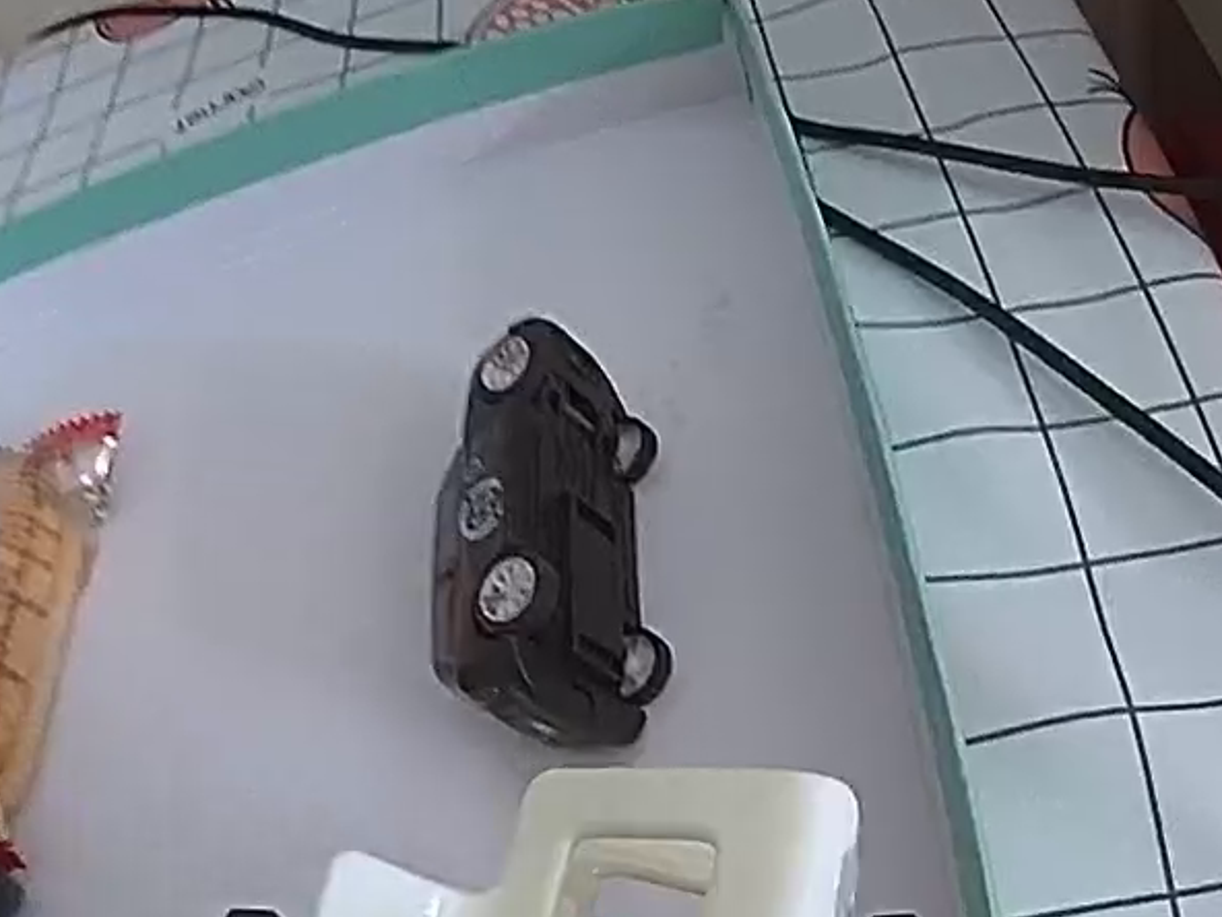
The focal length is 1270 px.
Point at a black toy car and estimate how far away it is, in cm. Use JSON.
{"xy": [539, 635], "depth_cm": 18.1}
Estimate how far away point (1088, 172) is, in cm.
22.9
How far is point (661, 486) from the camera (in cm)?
22.5
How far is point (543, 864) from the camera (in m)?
0.121
